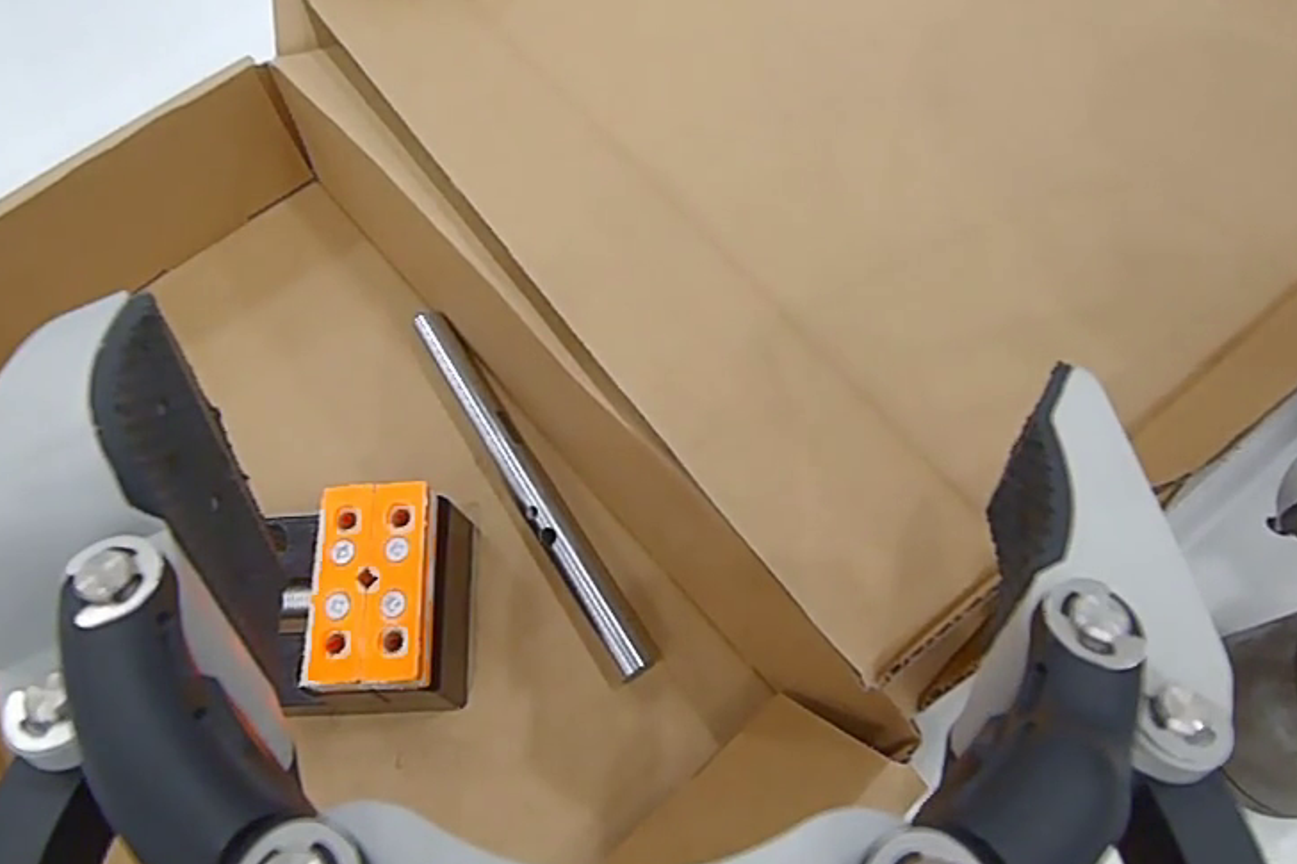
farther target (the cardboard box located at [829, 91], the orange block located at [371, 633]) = cardboard box
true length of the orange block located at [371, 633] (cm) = 5.5
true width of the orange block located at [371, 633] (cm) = 3.4
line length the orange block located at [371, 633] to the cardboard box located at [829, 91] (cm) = 23.3
